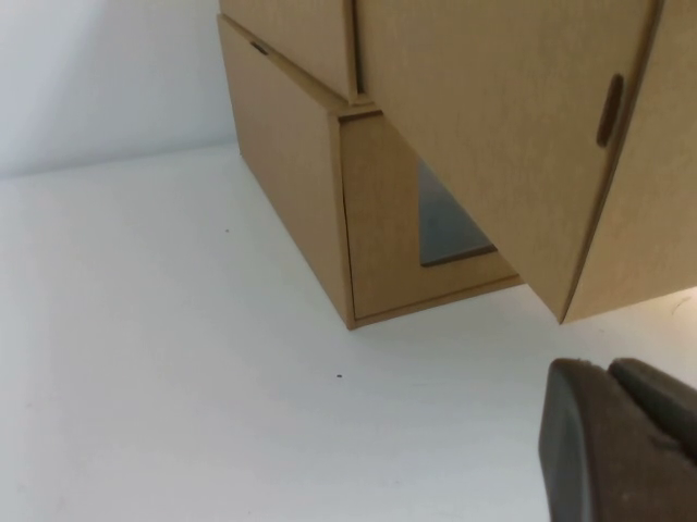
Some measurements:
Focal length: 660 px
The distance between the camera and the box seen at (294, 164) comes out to 43.3 centimetres.
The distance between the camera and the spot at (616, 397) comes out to 9.9 centimetres.
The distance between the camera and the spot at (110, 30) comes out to 60.0 centimetres.
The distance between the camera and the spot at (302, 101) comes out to 37.2 centimetres.
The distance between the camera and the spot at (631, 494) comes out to 7.6 centimetres.
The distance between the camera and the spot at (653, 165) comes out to 18.2 centimetres.
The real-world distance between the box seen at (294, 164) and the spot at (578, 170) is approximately 26.7 centimetres.
